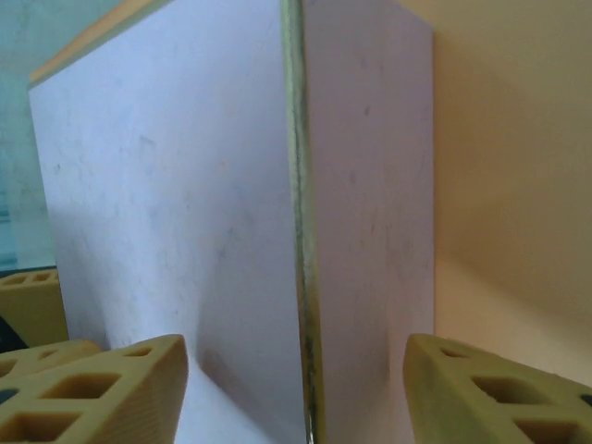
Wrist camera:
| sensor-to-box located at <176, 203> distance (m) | 0.089 |
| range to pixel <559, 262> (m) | 0.099 |
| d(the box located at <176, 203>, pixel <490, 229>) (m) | 0.090 |
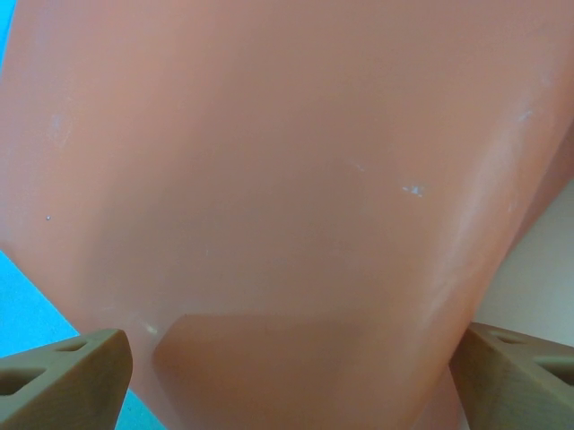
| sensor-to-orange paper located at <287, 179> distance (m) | 0.092 |
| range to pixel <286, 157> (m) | 0.093 |
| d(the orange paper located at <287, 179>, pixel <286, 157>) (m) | 0.006 |
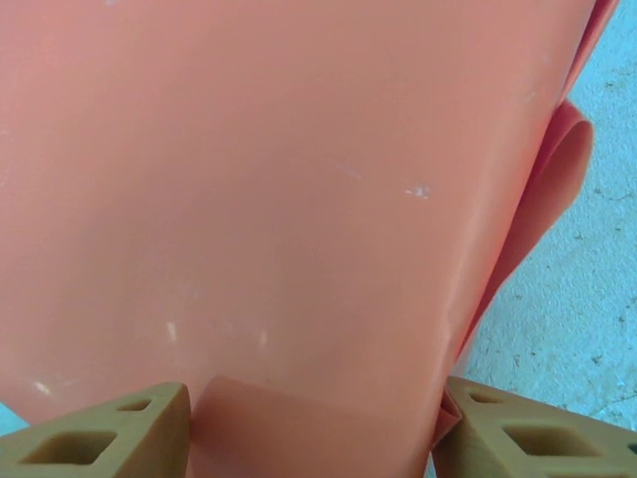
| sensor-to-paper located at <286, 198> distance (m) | 0.089 |
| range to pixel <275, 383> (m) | 0.083 |
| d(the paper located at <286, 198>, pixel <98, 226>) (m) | 0.055 |
